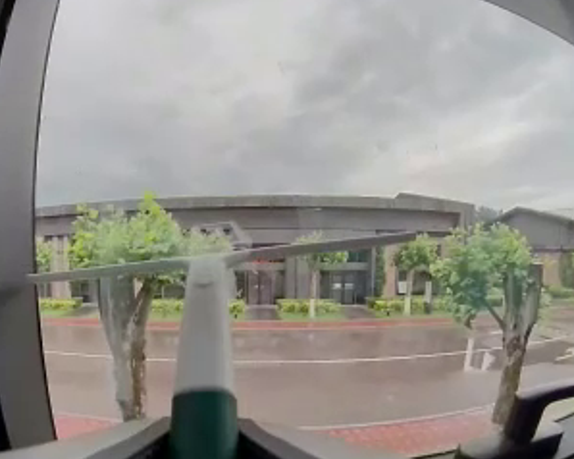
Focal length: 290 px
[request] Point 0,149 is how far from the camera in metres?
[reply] 0.129 m or so.
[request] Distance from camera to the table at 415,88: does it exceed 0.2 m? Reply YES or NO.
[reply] I don't see any table in this image.
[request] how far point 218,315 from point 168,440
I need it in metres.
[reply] About 0.051 m.
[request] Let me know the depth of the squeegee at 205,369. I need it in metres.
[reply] Depth: 0.091 m.
